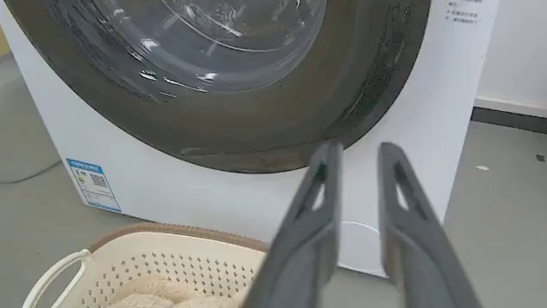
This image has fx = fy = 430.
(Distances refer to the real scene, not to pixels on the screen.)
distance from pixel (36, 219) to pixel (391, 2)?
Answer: 775 mm
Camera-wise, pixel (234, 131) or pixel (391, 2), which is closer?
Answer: pixel (391, 2)
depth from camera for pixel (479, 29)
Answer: 362 mm
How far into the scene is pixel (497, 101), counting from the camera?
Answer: 907 mm
